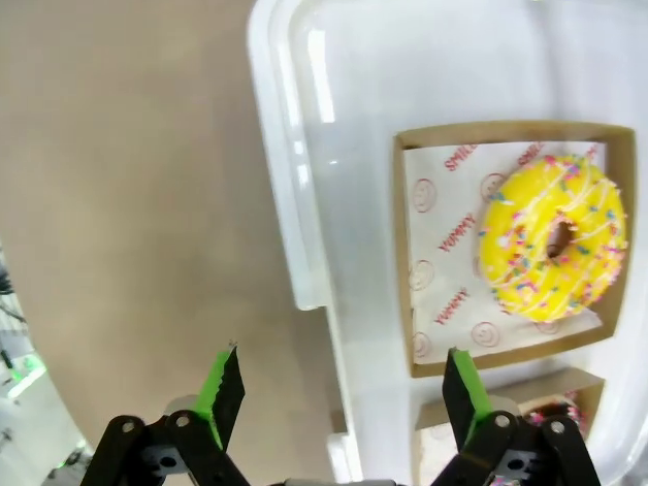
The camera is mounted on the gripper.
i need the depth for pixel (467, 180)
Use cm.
~18.8 centimetres

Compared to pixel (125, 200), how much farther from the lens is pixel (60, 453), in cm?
~15.9 centimetres

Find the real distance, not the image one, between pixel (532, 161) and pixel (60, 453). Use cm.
~61.6 centimetres

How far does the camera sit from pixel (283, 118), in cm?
~16.8 centimetres

